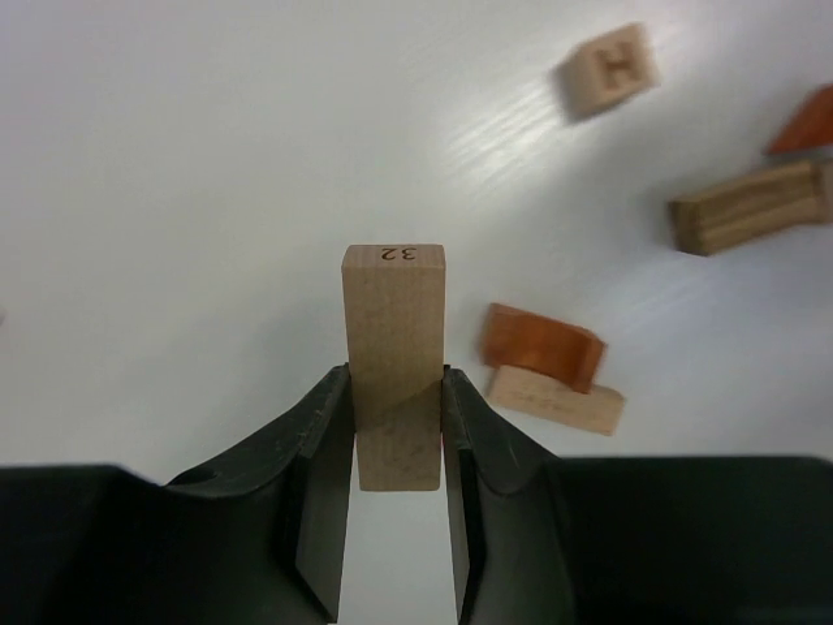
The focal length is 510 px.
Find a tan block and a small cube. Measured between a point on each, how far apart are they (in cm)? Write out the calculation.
Tan block: pixel (534, 393), depth: about 28.5 cm
Small cube: pixel (612, 68), depth: about 23.6 cm
Gap across the image: about 16.1 cm
Depth gap = 28.5 - 23.6 = 4.9 cm
Straight-line distance = sqrt(gap across the image^2 + depth gap^2) = sqrt(16.1^2 + 4.9^2) = 16.8 cm
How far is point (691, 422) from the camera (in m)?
0.301
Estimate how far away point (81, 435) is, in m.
0.311
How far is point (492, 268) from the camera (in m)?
0.284
